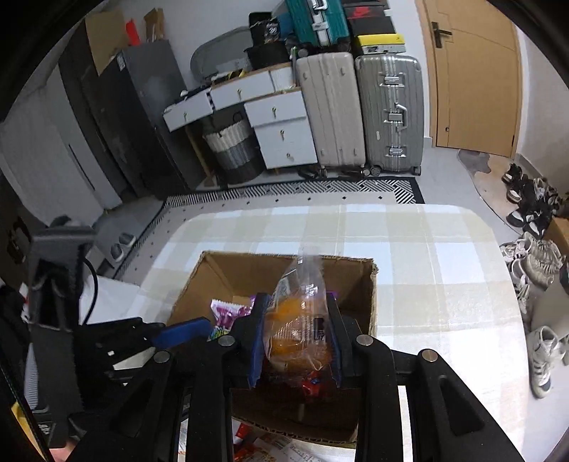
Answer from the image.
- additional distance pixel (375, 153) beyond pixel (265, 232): 2.9 feet
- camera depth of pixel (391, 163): 4.3 feet
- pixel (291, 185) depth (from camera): 5.0 feet
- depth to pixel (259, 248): 1.3 feet
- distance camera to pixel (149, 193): 7.0 feet
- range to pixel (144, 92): 3.7 feet
